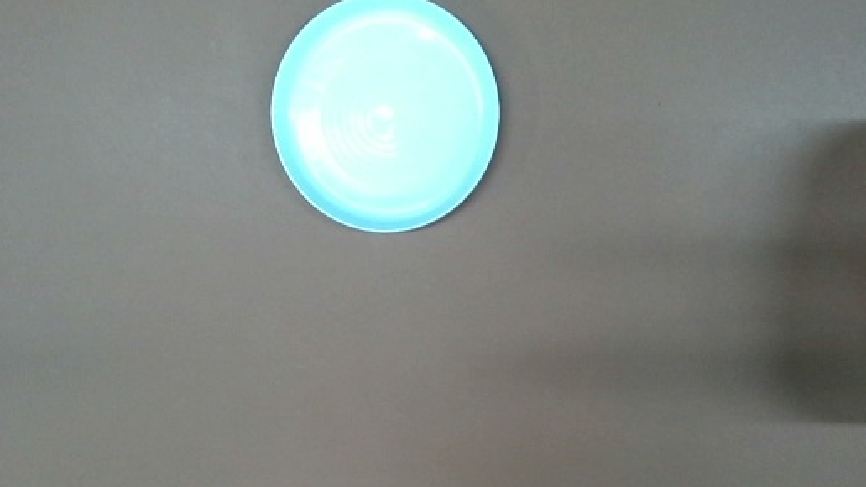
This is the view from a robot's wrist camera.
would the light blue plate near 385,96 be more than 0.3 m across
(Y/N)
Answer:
N
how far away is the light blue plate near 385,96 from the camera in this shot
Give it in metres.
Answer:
0.533
